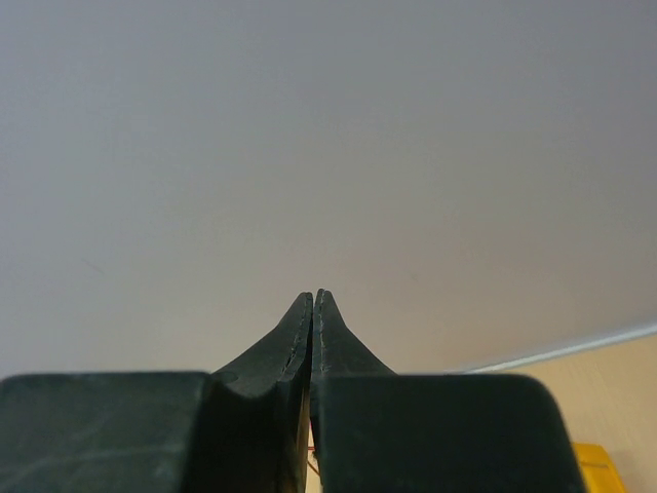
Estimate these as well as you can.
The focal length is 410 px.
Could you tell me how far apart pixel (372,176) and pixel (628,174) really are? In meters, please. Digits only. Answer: 0.156
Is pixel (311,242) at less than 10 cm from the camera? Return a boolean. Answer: false
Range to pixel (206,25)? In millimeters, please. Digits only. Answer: 205
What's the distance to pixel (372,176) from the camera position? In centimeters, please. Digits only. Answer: 26.2
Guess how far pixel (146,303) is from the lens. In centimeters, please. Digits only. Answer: 39.1
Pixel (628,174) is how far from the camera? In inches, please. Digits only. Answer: 9.6
